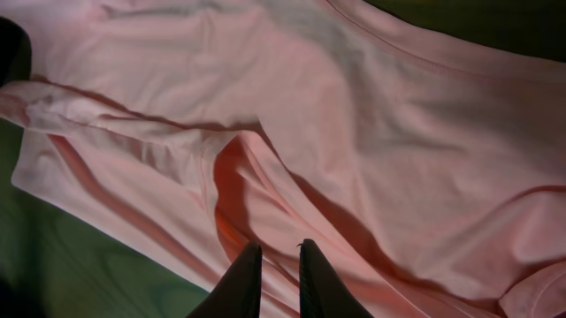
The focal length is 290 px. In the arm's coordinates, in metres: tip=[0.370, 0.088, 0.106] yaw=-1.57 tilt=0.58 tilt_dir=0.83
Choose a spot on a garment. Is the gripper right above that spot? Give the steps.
Garment: pixel (276, 123)
Going straight down, the gripper lands at: (353, 200)
Gap right in the image ≈ -0.060 m
Gap up in the image ≈ 0.054 m
Image right, in the arm's axes = (cos(yaw), sin(yaw)) = (cos(-1.57), sin(-1.57)) = (0.001, -1.000)
Image up, in the arm's axes = (-sin(yaw), cos(yaw)) = (1.000, 0.001)
Move = gap right × image right + gap up × image up = -0.060 × (0.001, -1.000) + 0.054 × (1.000, 0.001) = (0.054, 0.060) m
Goal = tip + move = (0.370, 0.088) + (0.054, 0.060) = (0.424, 0.148) m
Distance to move = √(0.054² + 0.060²) = 0.081 m
Lined up (within 0.02 m)? 0.081 ≥ 0.02, so no
